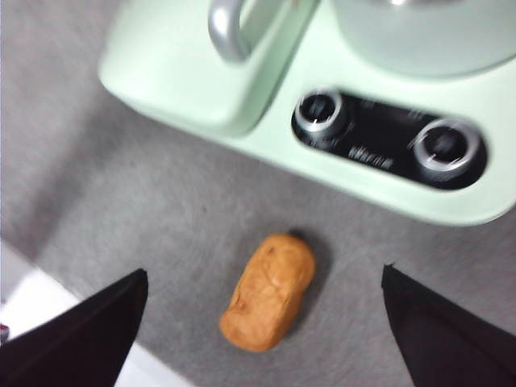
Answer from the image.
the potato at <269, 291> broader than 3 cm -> yes
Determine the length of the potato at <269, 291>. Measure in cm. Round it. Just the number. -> 9
